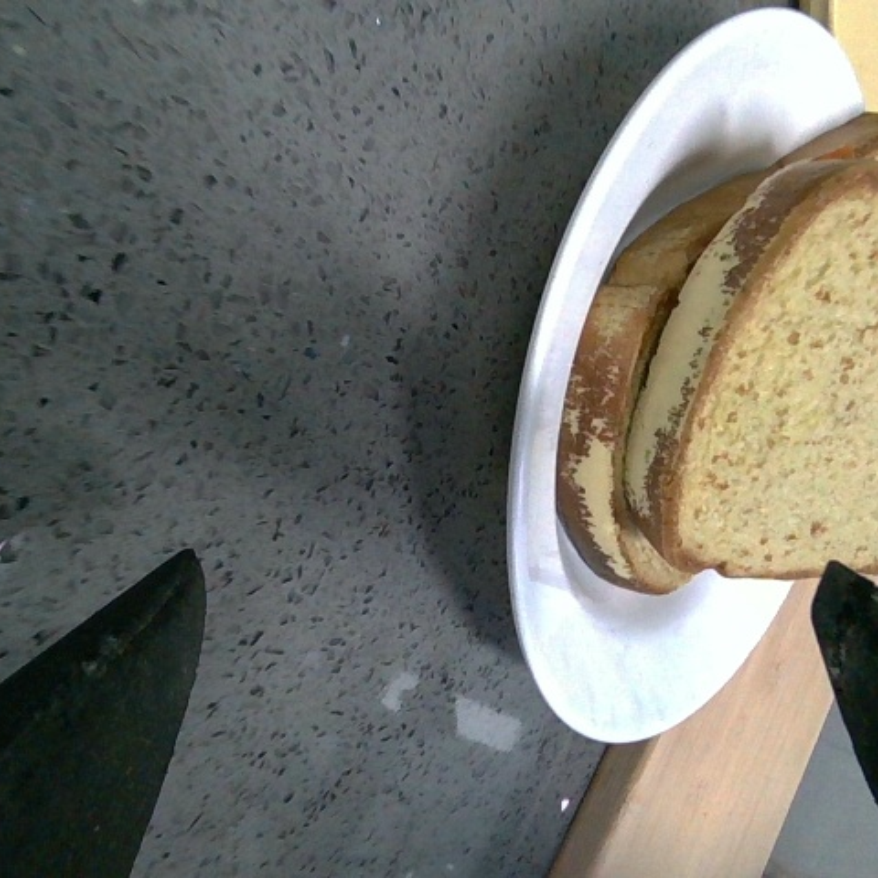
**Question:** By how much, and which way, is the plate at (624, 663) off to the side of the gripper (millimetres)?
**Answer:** Right 42 millimetres.

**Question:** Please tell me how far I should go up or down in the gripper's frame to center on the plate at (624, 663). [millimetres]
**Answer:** Down 88 millimetres.

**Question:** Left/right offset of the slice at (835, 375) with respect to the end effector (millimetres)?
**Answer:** Right 81 millimetres.

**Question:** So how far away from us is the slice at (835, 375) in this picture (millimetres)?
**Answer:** ~168 millimetres.

